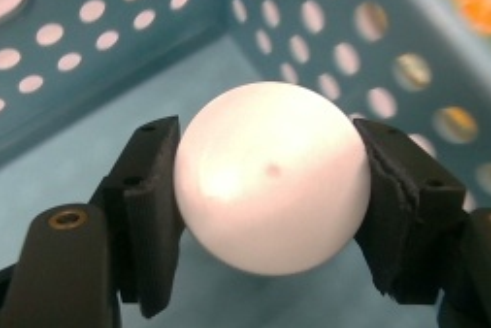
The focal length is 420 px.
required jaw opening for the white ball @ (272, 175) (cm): 3.9
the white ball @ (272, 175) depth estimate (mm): 77
